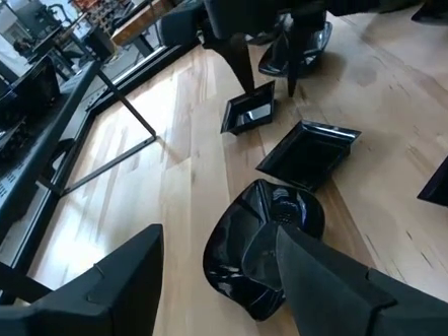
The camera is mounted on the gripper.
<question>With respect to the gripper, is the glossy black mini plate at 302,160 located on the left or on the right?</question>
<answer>right</answer>
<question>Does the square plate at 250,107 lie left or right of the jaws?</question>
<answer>right</answer>
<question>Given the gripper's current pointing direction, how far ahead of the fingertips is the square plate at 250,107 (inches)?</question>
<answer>11.2 in</answer>
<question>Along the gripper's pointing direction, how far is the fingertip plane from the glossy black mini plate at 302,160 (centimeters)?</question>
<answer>16.9 cm</answer>
